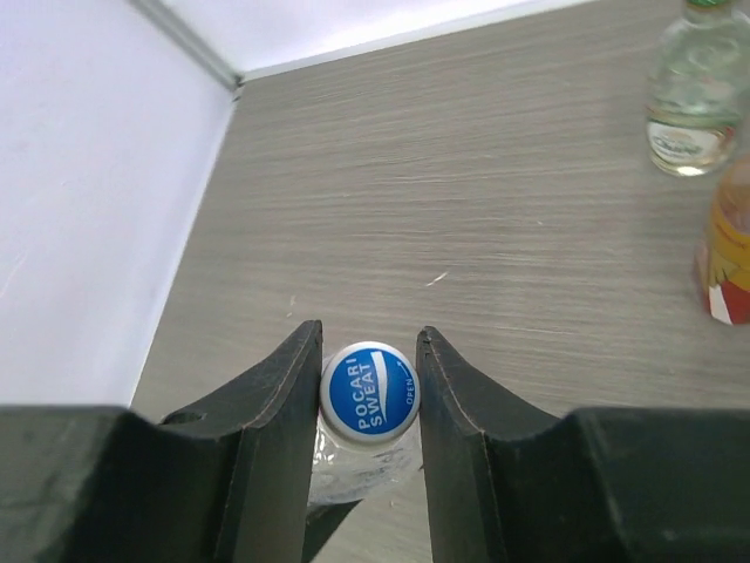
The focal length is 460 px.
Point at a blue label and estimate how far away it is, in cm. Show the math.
Pixel: (373, 393)
Edges: (341, 360), (402, 422)
Apparent span = √((402 - 341)² + (422 - 360)²) = 87 px
Physical span ≈ 2.4 cm
Depth = focal length × physical span / apparent span = 460 × 2.4 / 87 = 12.7 cm
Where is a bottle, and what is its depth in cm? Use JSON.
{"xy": [699, 73], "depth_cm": 29.3}
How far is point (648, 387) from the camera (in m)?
0.349
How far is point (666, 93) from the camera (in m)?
0.314
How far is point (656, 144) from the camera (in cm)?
36.0
